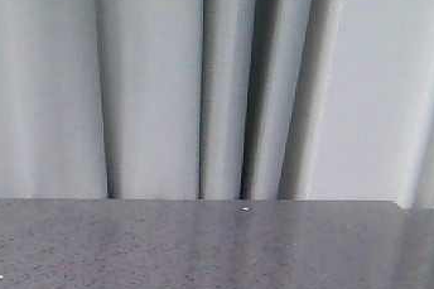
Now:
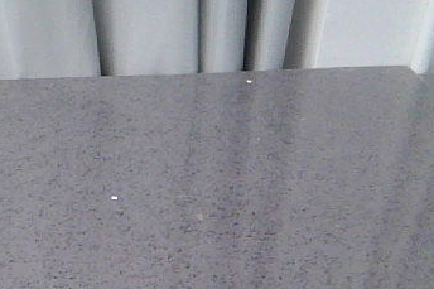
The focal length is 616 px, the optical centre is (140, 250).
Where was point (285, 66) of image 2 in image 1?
[280, 196]
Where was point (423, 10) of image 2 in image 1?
[404, 153]
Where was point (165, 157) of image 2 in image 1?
[167, 272]
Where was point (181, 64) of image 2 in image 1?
[183, 191]
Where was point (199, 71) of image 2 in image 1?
[200, 197]
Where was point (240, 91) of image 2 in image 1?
[237, 217]
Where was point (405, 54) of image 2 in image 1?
[391, 191]
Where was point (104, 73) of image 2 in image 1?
[111, 196]
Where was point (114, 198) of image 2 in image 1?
out of view
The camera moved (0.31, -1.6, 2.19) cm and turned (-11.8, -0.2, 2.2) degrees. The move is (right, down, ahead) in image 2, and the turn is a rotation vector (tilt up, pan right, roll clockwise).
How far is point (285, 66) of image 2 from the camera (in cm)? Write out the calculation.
Match in image 1: (280, 196)
Lens distortion: small
Without the rotation = (280, 196) rotated by (11.8, 0.2, -2.2) degrees = (283, 58)
Parallax in y = 58 - 66 = -8 px, too small to triangulate
Depth by eye ≈ 74.3 cm
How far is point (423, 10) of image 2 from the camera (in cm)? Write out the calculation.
Match in image 1: (404, 153)
Lens distortion: small
Without the rotation = (404, 153) rotated by (11.8, 0.2, -2.2) degrees = (415, 5)
Parallax in x = 415 - 423 = -8 px, too small to triangulate
Depth by eye ≈ 68.2 cm
